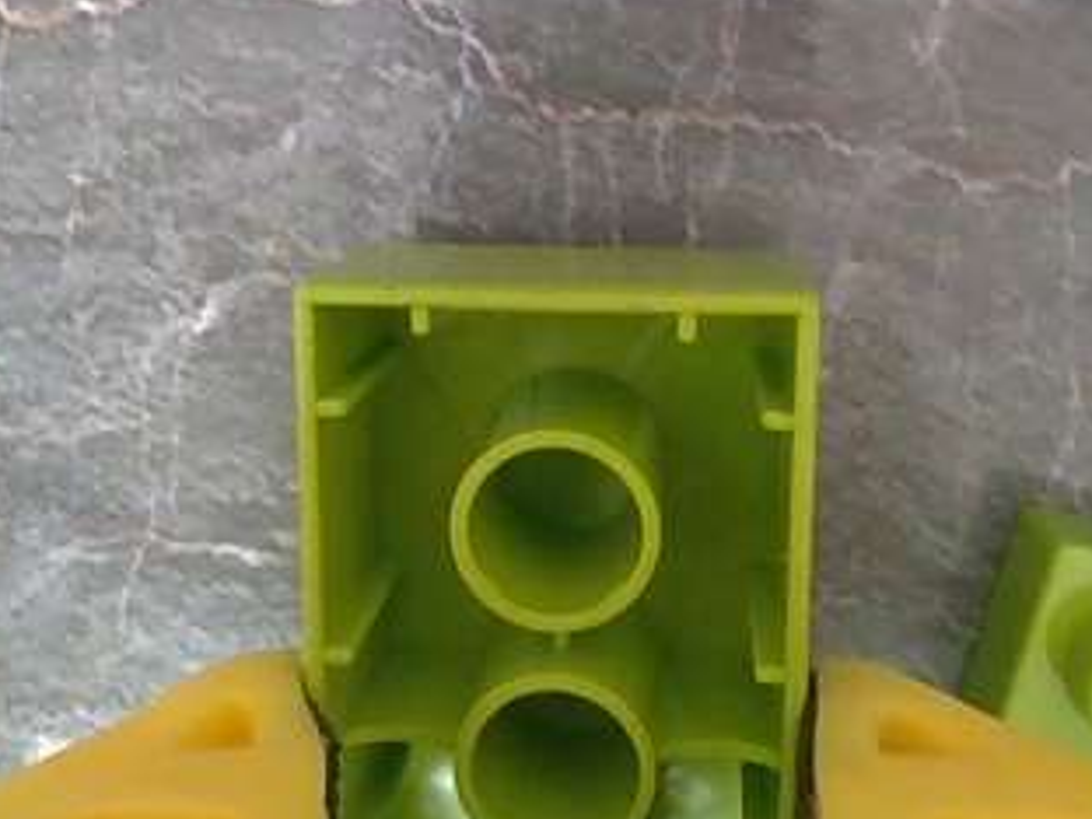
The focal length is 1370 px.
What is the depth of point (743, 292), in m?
0.085
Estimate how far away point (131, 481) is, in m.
0.109
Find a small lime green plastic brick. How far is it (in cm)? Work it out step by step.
Position in the image: (628, 460)
Endpoints: (306, 659), (806, 659)
Size in the image = 806 - 306 = 500 px
Physical size ≈ 3.1 cm
Distance = focal length · physical size / size in the image = 1370 · 3.1 / 500 = 8.5 cm
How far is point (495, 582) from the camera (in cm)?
8.5
